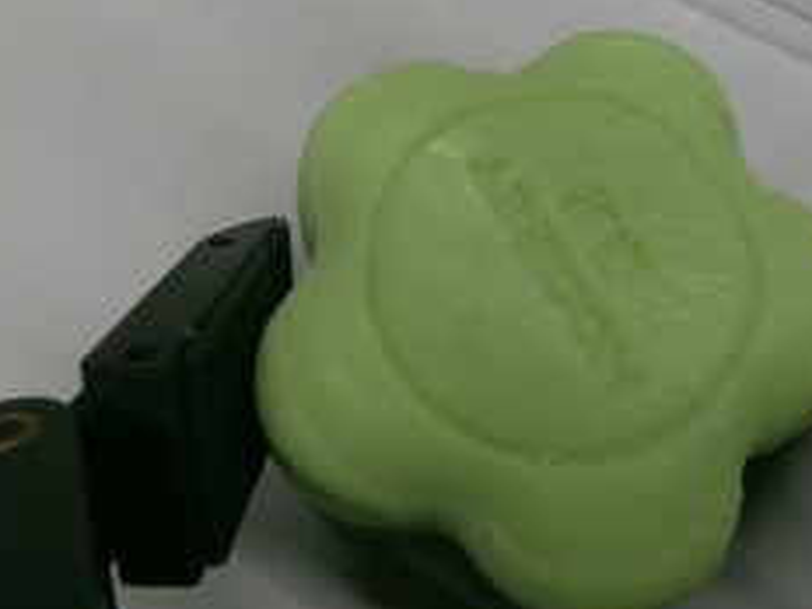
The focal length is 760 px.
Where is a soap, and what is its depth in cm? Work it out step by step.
Position in the image: (561, 330)
Endpoints: (299, 179), (808, 429)
Size in the image = sqrt((808 - 299)^2 + (429 - 179)^2) = 567 px
Physical size: about 5.1 cm
Distance = focal length * physical size / size in the image = 760 * 5.1 / 567 = 6.8 cm
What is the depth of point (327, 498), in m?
0.06
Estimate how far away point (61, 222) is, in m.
0.11
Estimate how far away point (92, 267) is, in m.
0.11
